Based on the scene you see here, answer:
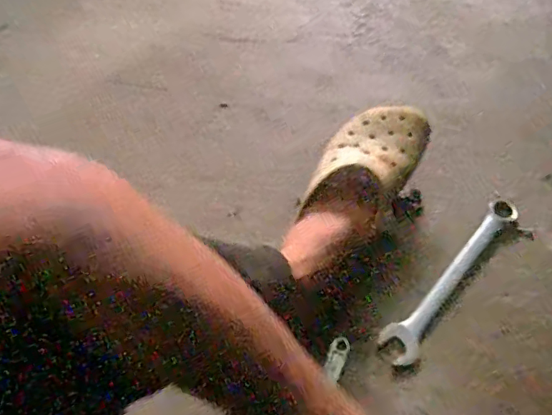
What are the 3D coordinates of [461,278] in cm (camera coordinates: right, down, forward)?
(21.5, 8.2, 58.1)

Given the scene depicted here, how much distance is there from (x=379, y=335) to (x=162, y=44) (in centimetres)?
54.7

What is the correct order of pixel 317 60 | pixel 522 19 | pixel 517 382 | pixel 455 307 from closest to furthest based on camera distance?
pixel 517 382 < pixel 455 307 < pixel 522 19 < pixel 317 60

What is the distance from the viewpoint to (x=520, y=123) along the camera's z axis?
0.74 m

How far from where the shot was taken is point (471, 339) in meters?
0.54

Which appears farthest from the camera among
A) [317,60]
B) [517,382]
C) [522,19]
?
[317,60]

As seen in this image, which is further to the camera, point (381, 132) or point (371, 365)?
point (381, 132)

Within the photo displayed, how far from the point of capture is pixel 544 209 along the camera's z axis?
670 mm

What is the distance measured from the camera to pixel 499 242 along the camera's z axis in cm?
60.5

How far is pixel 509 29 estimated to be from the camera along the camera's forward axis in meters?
0.77

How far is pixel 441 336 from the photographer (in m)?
0.54

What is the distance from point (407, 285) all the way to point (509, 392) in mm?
146

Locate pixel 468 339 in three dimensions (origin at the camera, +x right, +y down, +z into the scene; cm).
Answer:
(20.7, 14.1, 53.8)

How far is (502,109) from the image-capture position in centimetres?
76.1

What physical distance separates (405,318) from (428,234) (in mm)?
123

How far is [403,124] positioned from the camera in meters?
0.58

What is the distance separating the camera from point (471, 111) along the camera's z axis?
2.552 feet

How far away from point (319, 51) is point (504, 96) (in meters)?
0.31

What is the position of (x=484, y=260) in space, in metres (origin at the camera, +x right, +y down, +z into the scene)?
(0.247, 0.062, 0.594)

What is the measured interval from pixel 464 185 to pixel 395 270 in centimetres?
25.6

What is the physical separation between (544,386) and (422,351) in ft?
0.39

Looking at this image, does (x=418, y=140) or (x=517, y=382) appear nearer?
(x=517, y=382)

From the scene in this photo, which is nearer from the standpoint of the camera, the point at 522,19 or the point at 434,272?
the point at 434,272
